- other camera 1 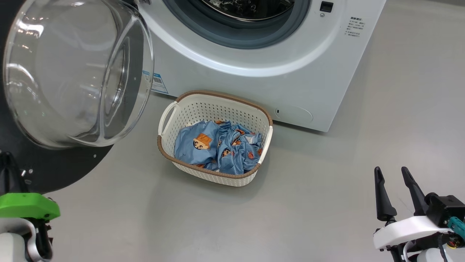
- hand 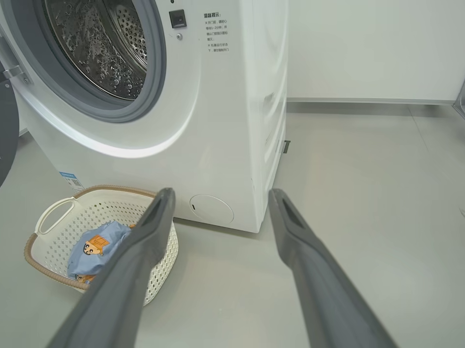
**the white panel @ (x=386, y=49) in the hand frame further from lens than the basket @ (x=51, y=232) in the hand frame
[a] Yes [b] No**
[a]

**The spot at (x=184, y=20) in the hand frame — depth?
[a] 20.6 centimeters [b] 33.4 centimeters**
[b]

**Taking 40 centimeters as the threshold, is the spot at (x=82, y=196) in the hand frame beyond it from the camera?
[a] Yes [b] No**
[a]

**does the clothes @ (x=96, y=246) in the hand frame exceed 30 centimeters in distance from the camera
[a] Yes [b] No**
[a]

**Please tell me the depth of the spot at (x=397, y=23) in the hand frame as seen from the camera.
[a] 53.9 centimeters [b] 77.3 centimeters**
[b]

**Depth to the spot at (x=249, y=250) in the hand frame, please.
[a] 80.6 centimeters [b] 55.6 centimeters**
[b]

